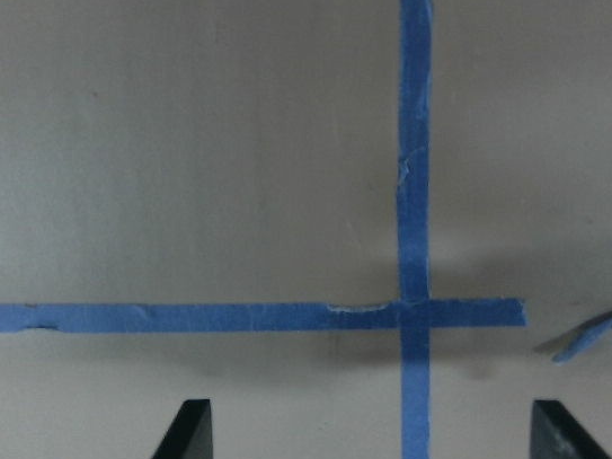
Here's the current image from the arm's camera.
Operator: Could you check if the point at (202,50) is closer to the camera than 11 inches? Return JSON.
Robot: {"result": true}
Operator: Guess how far the point at (429,204) is from the lens. Use inches. Return JSON.
Robot: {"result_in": 6.8}
Operator: How far back from the lens is the point at (420,430)? Use inches. Return JSON.
Robot: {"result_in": 7.3}
Operator: From the viewpoint of this shot, is the point at (321,174) under 13 inches away? Return JSON.
Robot: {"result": true}
Operator: I'd like the distance from the camera to the point at (275,168). Use inches. Return JSON.
Robot: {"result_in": 6.8}
Operator: distance from camera to the point at (283,15)? Use inches. Return JSON.
Robot: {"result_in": 6.4}
Operator: Along the viewing direction, how far away is the point at (519,422)? Use inches. Return JSON.
Robot: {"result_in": 7.2}
